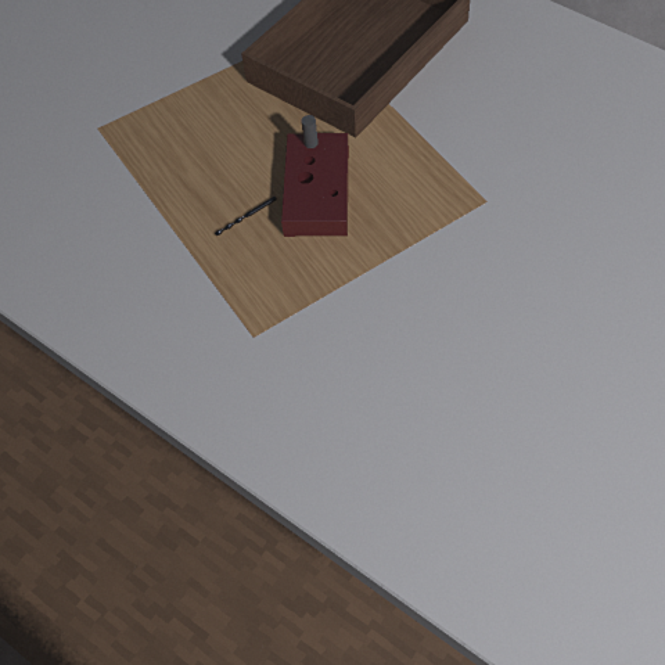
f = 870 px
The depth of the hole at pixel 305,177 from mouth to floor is 0.4 inches.
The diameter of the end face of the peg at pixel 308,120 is 0.5 inches.
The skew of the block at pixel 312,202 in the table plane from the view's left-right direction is 89°.
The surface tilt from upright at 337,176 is 90°.
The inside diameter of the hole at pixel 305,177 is 0.6 inches.
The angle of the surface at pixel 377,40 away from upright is 90°.
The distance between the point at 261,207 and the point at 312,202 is 2.2 inches.
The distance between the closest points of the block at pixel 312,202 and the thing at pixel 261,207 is 0.3 inches.
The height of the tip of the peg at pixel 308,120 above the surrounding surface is 1.2 inches.
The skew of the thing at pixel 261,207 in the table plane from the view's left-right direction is 38°.
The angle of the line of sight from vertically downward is 32°.
